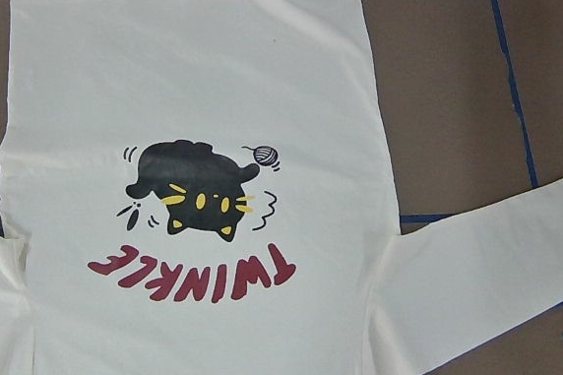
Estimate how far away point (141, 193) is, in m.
0.842
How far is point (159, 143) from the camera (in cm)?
85.7
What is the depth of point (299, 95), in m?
0.910
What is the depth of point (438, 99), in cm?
92.4
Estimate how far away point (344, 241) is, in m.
0.830
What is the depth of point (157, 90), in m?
0.902
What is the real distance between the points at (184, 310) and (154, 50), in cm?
35.3
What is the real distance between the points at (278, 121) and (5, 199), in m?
0.354
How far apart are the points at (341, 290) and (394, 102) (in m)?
0.268
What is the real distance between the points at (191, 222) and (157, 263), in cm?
6.3
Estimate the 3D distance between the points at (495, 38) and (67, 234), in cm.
63.8
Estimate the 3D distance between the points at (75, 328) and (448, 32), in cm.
63.1
